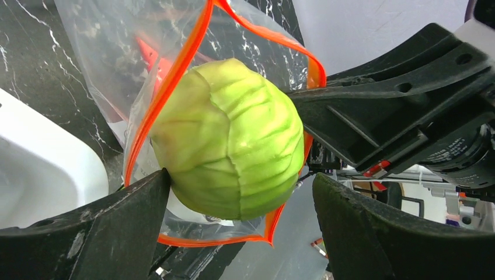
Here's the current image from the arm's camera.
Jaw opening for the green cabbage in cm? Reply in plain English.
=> 8.4 cm or so.
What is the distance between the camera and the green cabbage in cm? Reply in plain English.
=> The camera is 12.2 cm from the green cabbage.
